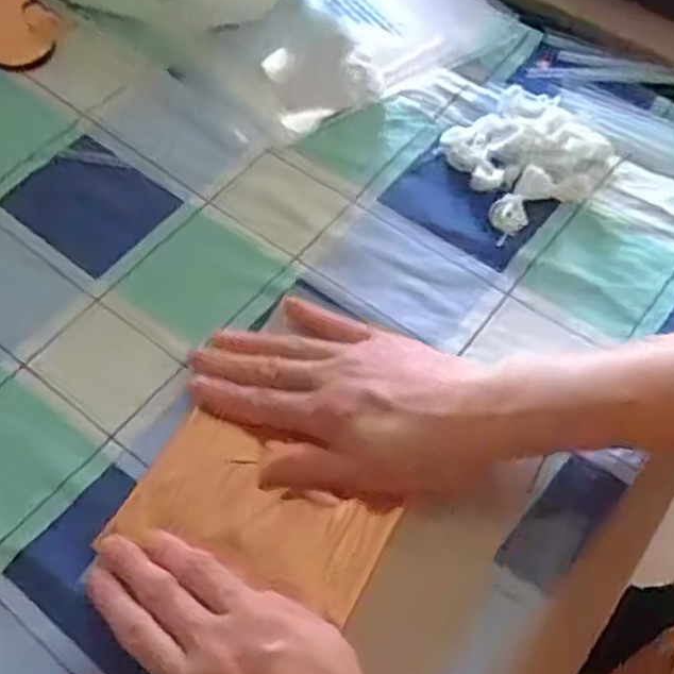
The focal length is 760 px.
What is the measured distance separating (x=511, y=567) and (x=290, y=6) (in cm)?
41.9

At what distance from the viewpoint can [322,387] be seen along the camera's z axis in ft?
1.21

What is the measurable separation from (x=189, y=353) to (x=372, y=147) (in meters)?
0.18

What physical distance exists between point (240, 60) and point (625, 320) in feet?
1.03

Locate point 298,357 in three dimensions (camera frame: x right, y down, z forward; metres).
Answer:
(-0.020, 0.011, 0.390)

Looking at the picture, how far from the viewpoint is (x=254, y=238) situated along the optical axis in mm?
457

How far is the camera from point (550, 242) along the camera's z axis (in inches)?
18.13

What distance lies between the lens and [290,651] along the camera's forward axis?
0.30m

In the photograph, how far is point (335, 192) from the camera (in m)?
0.48

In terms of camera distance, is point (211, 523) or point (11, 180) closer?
point (211, 523)

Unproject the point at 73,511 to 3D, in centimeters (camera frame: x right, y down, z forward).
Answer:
(-13.0, 8.6, 36.6)

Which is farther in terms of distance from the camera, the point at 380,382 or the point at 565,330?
the point at 565,330

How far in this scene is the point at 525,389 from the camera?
0.35m

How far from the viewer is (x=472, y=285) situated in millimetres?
446

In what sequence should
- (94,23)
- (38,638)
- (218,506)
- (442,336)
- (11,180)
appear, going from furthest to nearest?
(94,23), (11,180), (442,336), (218,506), (38,638)

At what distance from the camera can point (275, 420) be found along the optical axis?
1.231ft

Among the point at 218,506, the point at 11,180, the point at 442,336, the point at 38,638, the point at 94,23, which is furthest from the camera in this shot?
the point at 94,23

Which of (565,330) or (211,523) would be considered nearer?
(211,523)

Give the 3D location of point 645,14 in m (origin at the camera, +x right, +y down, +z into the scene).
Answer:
(0.222, -0.231, 0.588)

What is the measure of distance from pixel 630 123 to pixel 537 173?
3.78 inches

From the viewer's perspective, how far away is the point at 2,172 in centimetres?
47.5

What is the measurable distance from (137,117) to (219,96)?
0.193 feet

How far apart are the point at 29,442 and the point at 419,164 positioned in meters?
0.28
